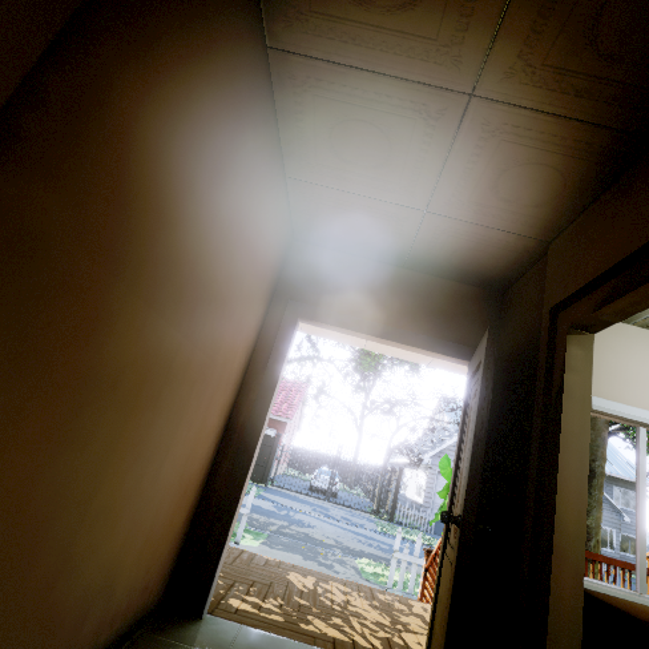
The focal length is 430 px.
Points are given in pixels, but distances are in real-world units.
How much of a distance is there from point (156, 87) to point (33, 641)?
1821 mm

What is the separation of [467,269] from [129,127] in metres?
2.80

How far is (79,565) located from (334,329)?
2296 mm

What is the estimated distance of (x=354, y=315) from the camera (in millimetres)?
3549

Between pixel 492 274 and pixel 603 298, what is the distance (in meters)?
1.38

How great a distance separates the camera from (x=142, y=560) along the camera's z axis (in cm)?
234

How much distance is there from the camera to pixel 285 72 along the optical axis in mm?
2055

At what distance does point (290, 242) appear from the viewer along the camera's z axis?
3666 millimetres

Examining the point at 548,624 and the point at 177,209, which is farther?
the point at 548,624

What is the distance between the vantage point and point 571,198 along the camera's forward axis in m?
2.30

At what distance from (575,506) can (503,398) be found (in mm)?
1073

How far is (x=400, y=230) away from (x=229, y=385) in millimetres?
1664

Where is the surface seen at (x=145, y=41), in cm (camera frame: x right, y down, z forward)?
(-49, -79, 115)

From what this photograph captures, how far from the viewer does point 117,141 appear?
1.17 m

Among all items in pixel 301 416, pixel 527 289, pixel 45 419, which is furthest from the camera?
pixel 301 416

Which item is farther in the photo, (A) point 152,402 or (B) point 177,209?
(A) point 152,402

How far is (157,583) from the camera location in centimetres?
270

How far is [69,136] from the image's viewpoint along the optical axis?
3.31 ft

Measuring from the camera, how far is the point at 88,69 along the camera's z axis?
1.00 metres

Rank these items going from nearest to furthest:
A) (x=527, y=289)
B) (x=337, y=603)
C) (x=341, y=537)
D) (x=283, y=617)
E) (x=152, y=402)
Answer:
(x=152, y=402), (x=527, y=289), (x=283, y=617), (x=337, y=603), (x=341, y=537)

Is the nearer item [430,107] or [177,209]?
[177,209]

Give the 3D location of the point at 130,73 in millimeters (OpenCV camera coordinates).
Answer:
(-522, -684, 1137)

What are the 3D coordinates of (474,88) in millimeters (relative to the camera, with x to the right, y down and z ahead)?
(707, -1115, 1876)
